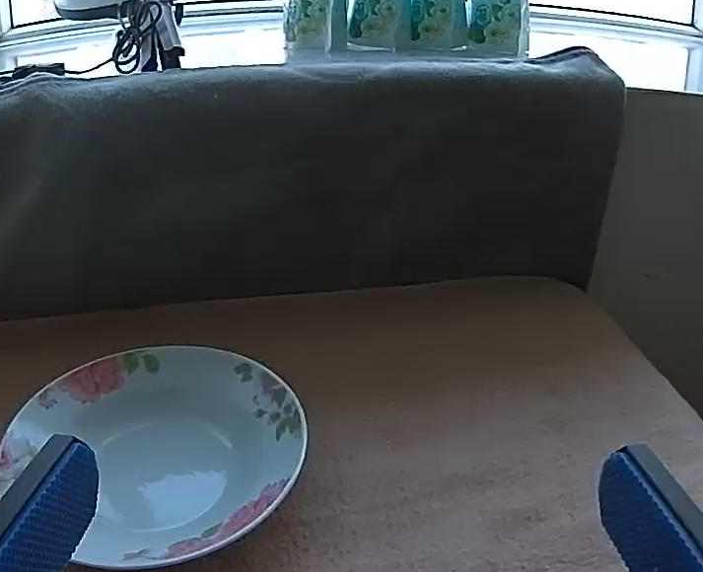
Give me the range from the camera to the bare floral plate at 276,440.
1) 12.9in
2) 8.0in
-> 1
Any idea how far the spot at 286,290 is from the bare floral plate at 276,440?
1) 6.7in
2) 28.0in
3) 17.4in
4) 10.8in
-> 1
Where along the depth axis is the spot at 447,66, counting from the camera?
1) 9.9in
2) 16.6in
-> 2
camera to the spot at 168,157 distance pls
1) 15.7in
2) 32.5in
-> 1
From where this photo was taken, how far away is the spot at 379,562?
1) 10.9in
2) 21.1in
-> 1
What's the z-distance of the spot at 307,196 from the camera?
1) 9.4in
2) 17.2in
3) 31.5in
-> 2
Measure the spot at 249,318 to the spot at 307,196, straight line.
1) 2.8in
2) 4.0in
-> 2
